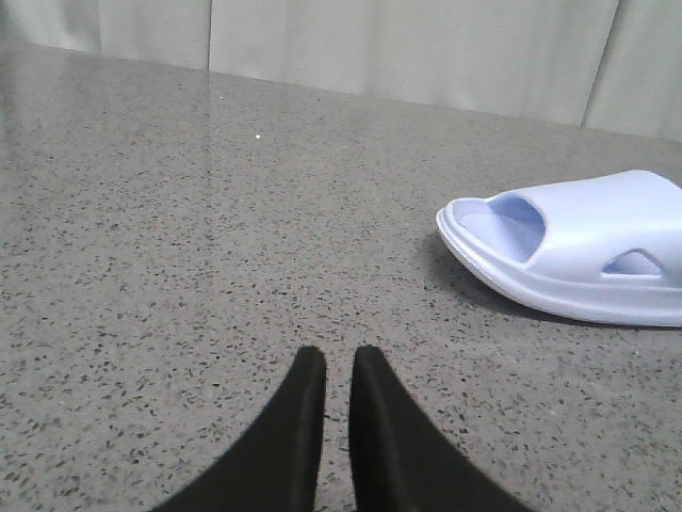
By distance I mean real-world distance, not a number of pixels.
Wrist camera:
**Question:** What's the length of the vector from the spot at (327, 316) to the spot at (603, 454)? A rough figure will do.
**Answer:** Roughly 12 cm

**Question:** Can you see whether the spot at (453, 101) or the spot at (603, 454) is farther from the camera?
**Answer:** The spot at (453, 101)

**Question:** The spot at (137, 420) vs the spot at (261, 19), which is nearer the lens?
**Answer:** The spot at (137, 420)

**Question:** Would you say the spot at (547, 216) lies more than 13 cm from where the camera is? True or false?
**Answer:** True

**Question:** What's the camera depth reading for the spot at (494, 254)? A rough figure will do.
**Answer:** Roughly 25 cm

